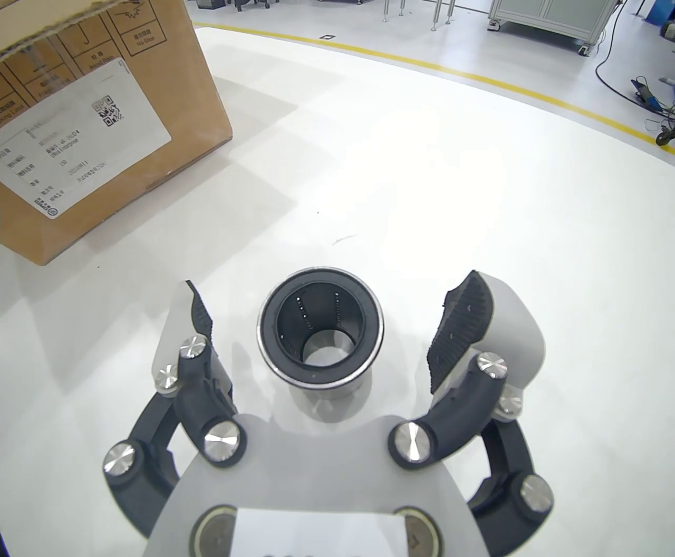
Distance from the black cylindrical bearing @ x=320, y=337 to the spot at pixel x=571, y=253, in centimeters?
It comes to 20.4 cm.
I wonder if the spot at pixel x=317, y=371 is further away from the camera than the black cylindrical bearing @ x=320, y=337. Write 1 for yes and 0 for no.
0
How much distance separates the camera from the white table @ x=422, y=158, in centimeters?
24.7 cm or so.
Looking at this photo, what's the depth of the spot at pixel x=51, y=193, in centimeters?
I'd say 20.0 cm.
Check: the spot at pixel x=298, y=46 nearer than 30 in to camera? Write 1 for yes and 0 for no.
1
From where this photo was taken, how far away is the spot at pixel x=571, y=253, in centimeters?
Maybe 18.0 cm.
